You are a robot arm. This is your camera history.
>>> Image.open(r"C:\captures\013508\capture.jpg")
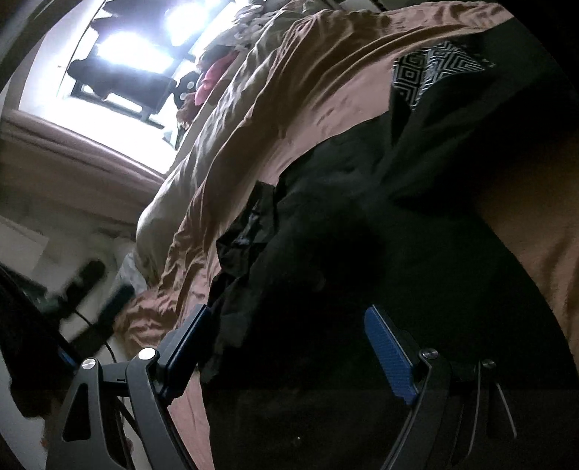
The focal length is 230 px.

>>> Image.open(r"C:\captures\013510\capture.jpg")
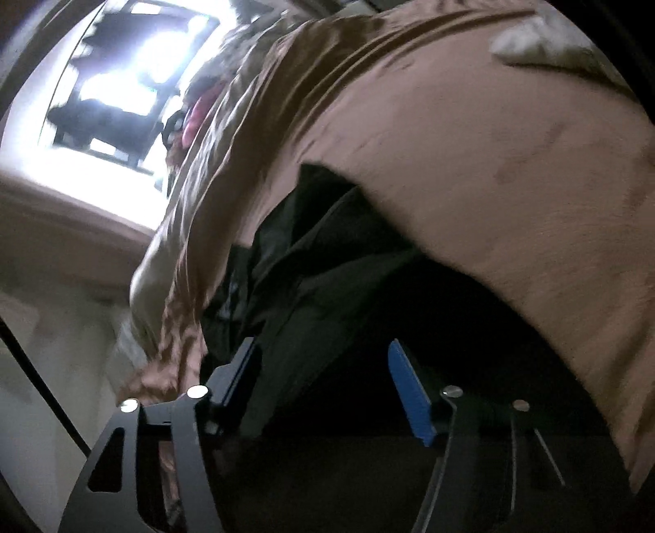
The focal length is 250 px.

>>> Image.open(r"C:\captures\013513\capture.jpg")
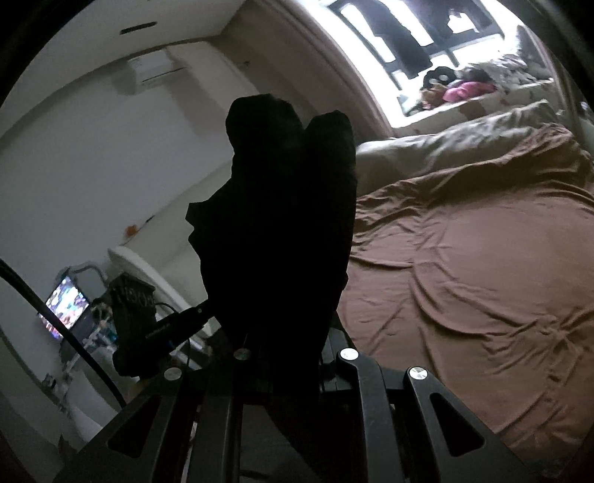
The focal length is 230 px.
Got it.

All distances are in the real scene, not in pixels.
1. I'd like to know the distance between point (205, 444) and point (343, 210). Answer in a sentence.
Taking depth into account, point (205, 444) and point (343, 210) are 3.4 inches apart.
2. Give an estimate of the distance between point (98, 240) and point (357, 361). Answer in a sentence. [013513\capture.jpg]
The actual distance between point (98, 240) and point (357, 361) is close to 48.0 inches.
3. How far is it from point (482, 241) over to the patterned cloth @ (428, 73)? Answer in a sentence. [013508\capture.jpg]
The real-world distance between point (482, 241) and the patterned cloth @ (428, 73) is approximately 7.2 inches.
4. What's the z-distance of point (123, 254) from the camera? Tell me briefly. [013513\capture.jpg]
Looking through the camera, point (123, 254) is about 31.3 inches away.
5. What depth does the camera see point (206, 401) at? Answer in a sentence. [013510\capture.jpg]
The distance from the camera to point (206, 401) comes out to 2.6 inches.
